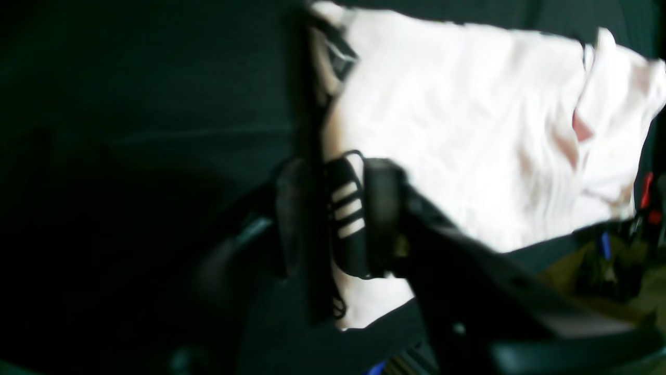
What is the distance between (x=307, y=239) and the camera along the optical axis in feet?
0.525

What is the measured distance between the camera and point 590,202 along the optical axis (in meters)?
0.318

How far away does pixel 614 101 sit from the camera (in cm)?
29.9

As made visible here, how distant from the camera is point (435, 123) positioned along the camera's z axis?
0.171 metres

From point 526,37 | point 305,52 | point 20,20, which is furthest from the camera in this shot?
point 526,37

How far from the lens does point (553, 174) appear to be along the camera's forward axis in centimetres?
25.3

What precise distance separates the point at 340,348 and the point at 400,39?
0.628ft

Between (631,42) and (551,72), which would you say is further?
(631,42)

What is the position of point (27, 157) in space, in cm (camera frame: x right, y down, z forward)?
(-11.2, -1.2, 9.9)

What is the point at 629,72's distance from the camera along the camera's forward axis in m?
0.311

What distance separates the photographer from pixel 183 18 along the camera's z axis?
0.114 m

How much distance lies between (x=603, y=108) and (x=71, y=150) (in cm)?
41.9

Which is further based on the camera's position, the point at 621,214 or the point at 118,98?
the point at 621,214

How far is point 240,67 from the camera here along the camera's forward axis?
0.127m

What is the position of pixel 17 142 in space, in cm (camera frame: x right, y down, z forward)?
(-11.4, -1.7, 9.8)

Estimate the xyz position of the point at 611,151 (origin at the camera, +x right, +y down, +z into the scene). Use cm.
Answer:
(31.0, -4.4, 31.6)

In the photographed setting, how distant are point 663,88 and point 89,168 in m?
0.555

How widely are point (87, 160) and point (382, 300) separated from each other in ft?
0.512

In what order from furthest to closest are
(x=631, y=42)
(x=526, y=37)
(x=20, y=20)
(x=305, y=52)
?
(x=631, y=42), (x=526, y=37), (x=305, y=52), (x=20, y=20)

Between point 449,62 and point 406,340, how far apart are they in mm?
200

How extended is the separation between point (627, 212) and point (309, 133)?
18.47 inches

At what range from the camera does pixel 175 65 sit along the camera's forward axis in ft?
0.379
